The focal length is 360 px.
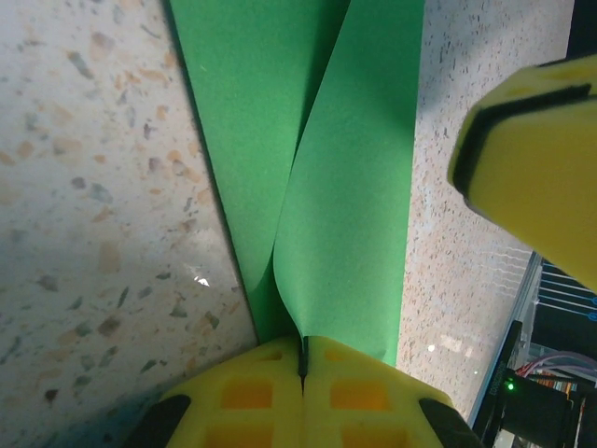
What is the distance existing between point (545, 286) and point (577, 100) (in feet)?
2.394

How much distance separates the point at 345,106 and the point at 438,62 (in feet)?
0.242

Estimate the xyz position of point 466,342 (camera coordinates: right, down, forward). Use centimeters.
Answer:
(12.6, 8.9, 27.1)

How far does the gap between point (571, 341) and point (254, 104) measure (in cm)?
81.8

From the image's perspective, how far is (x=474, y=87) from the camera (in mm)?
180

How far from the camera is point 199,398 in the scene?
6.3 cm

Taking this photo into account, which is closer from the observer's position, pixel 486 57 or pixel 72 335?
pixel 72 335

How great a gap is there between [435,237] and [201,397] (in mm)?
140

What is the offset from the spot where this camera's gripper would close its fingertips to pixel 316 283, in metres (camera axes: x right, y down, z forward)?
(0.004, -0.018, 0.005)

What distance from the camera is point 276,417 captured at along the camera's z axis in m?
0.057

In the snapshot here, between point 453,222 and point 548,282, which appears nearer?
point 453,222

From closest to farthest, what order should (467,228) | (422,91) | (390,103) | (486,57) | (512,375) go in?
1. (390,103)
2. (422,91)
3. (486,57)
4. (467,228)
5. (512,375)

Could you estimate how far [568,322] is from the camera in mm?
654

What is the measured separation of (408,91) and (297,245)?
6.1 cm

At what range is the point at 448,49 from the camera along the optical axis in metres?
0.146

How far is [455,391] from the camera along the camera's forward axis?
0.272 metres

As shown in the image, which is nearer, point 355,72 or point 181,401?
point 181,401

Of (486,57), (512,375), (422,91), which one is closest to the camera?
(422,91)

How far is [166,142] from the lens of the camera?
6.0 cm

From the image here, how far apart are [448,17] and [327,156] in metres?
0.096

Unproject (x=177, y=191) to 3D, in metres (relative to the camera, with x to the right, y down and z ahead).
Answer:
(-0.021, -0.006, 0.064)

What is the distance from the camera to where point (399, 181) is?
11.7 centimetres

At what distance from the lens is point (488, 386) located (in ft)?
1.297

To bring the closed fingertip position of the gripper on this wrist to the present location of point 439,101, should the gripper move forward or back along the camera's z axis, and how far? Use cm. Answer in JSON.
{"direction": "forward", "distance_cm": 5.6}

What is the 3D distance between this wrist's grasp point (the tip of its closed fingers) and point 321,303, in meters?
0.015

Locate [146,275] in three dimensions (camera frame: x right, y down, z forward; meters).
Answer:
(-0.026, 0.009, 0.062)

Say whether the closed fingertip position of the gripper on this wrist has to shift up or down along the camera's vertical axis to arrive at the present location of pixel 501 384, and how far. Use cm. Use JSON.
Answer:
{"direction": "down", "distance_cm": 14.5}
